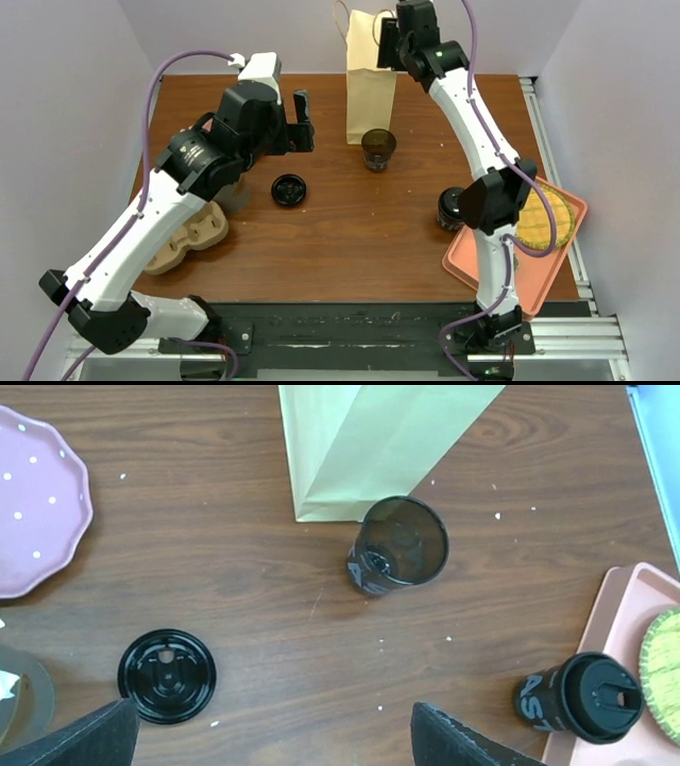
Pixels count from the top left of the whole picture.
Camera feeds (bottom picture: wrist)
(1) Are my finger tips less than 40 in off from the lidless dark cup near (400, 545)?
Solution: Yes
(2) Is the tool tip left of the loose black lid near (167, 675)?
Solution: No
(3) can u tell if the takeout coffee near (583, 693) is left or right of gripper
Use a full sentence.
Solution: For alignment with the takeout coffee near (583, 693), the direction of travel is right.
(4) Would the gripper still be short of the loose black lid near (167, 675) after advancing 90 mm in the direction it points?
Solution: Yes
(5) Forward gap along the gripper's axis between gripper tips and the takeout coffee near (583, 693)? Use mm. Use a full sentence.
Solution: The forward distance from the fingertips along the gripper's pointing direction to the takeout coffee near (583, 693) is 169 mm.
